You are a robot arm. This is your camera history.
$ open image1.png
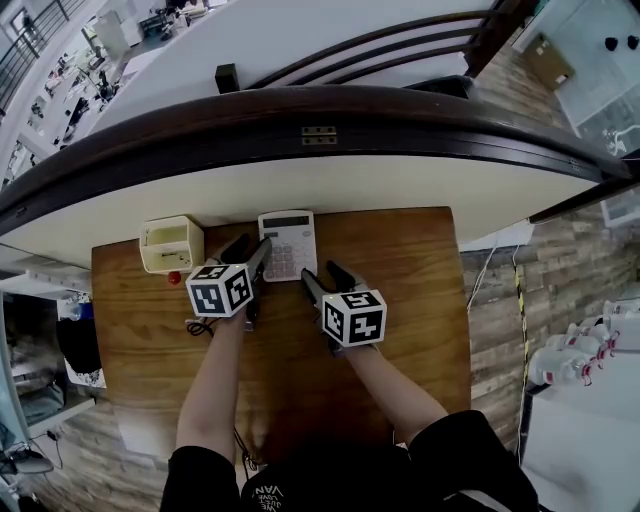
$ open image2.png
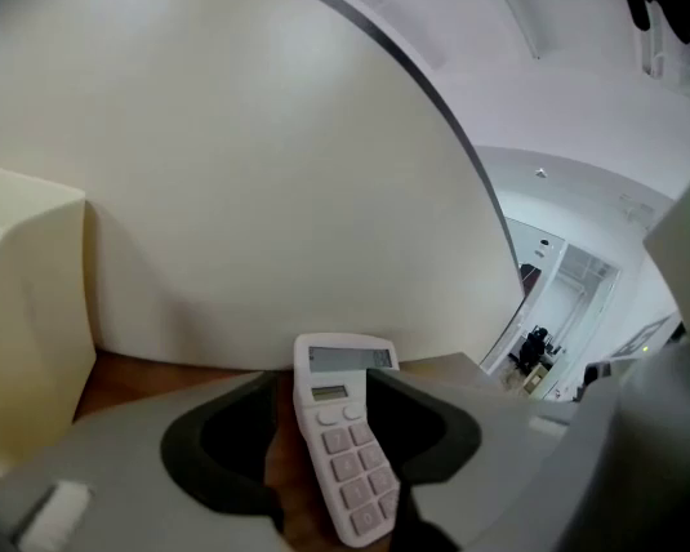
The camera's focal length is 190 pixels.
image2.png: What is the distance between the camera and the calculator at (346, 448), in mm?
around 111 mm

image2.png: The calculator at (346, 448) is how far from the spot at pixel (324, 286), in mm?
around 119 mm

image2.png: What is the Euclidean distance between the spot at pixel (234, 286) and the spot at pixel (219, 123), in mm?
around 87 mm

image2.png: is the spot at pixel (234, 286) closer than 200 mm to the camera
yes

